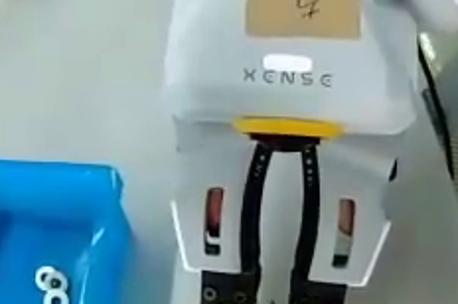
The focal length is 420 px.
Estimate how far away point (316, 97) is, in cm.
8.9
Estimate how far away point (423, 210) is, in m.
0.256
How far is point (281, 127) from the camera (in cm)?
9.6
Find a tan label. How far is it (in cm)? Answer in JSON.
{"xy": [287, 6], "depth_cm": 9.0}
